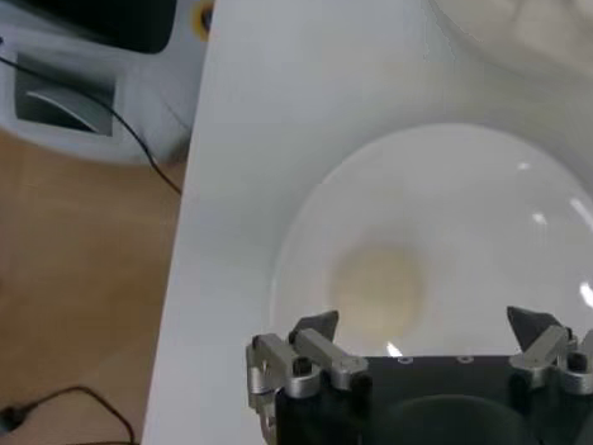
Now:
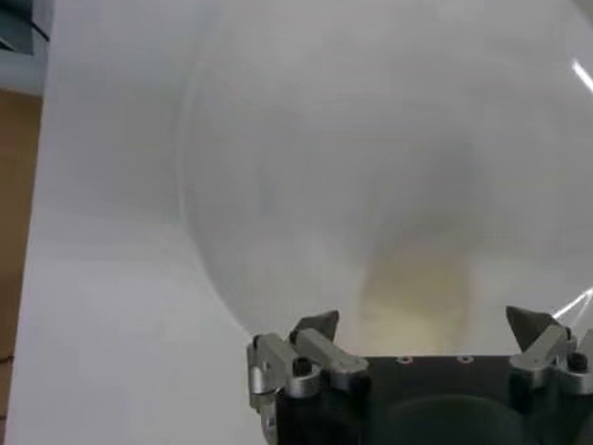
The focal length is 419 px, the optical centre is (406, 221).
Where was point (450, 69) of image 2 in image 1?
[472, 220]
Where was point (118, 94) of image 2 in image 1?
[223, 246]
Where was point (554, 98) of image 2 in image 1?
[554, 240]
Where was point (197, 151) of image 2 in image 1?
[281, 292]
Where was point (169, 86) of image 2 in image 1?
[260, 239]
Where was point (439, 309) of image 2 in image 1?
hidden
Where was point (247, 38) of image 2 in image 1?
[321, 209]
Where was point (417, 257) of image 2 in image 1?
hidden
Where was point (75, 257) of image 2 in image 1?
[187, 368]
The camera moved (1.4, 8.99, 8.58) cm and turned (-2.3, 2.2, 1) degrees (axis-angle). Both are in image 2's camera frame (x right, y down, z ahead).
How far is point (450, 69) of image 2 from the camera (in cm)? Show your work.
In image 1: (472, 220)
Lens distortion: small
Corrected for the turn = (472, 220) rotated by (2.3, -2.2, -1) degrees = (455, 202)
Shift in y = 202 - 69 = 133 px
Pixels from centre = 202 - 221 = -19 px
Depth = (focal length · move down - pixels from centre · move ahead) / shift = (419 · 8.99 - (-19) · 8.58) / 133 = (3766.81 - (-163.02)) / 133 = 3929.83 / 133 = 29.5 cm
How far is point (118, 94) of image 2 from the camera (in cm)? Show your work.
In image 1: (223, 246)
Lens distortion: small
Corrected for the turn = (223, 246) rotated by (2.3, -2.2, -1) degrees = (204, 233)
Shift in y = 233 - 94 = 139 px
Pixels from centre = 233 - 221 = 12 px
Depth = (focal length · move down - pixels from centre · move ahead) / shift = (419 · 8.99 - 12 · 8.58) / 139 = (3766.81 - 102.96) / 139 = 3663.85 / 139 = 26.4 cm
